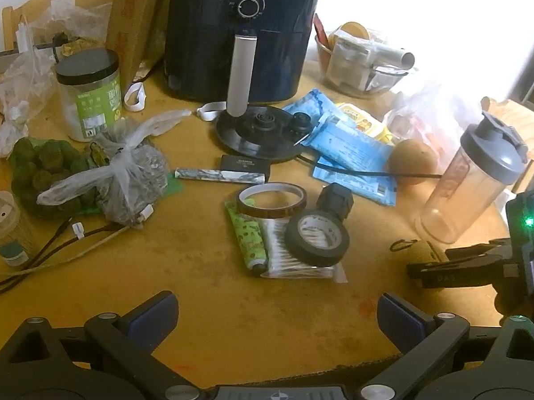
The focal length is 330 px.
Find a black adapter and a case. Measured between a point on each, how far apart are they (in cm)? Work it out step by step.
Black adapter: pixel (335, 199), depth: about 33.7 cm
Case: pixel (426, 251), depth: about 35.6 cm
Difference in the image plane: about 12.6 cm
Depth difference = 35.6 - 33.7 = 1.9 cm
Distance = sqrt(difference in the image plane^2 + depth difference^2) = sqrt(12.6^2 + 1.9^2) = 12.7 cm
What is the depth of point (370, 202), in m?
0.383
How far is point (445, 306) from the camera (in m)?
0.315
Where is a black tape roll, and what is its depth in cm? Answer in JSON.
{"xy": [317, 239], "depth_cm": 30.8}
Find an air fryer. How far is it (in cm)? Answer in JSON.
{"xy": [242, 22], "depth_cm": 35.3}
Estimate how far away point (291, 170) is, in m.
0.386
